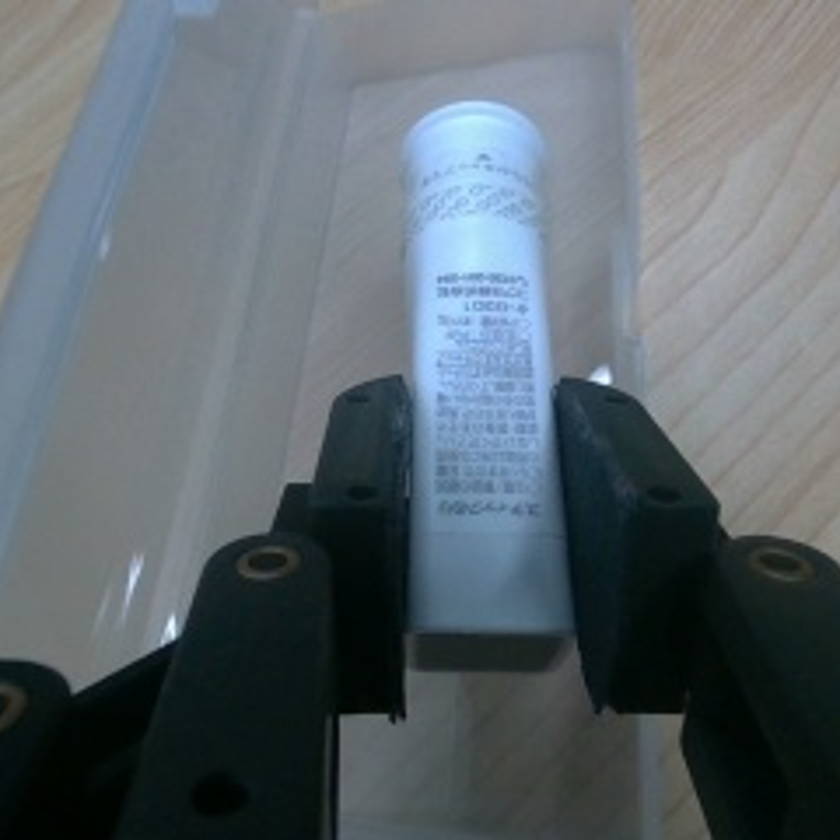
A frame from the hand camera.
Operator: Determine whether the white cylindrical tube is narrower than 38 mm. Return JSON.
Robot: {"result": true}
